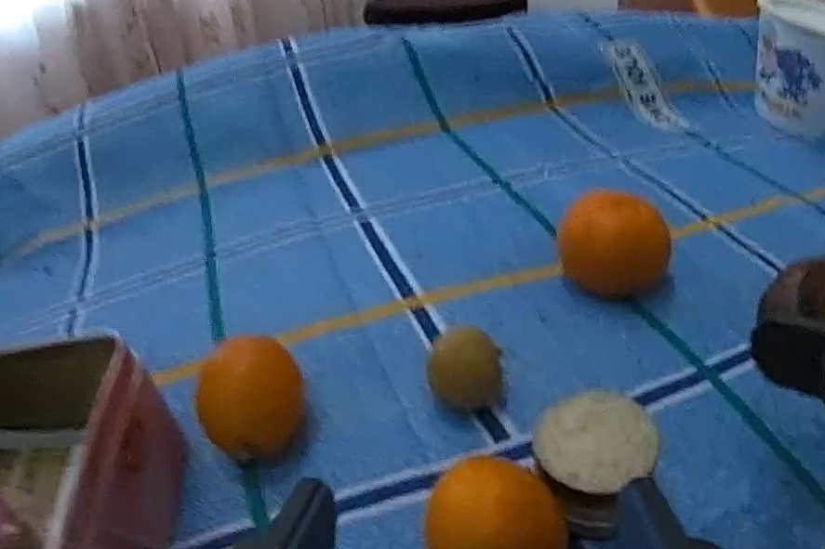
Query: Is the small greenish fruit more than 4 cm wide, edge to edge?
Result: nope
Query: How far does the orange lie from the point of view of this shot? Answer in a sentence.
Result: Along the camera's viewing axis, the orange is 12.3 cm out.
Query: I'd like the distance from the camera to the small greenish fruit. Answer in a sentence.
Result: The camera is separated from the small greenish fruit by 17.6 cm.
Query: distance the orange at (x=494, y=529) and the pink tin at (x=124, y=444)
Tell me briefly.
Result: Straight-line distance, the orange to the pink tin: 10.3 cm.
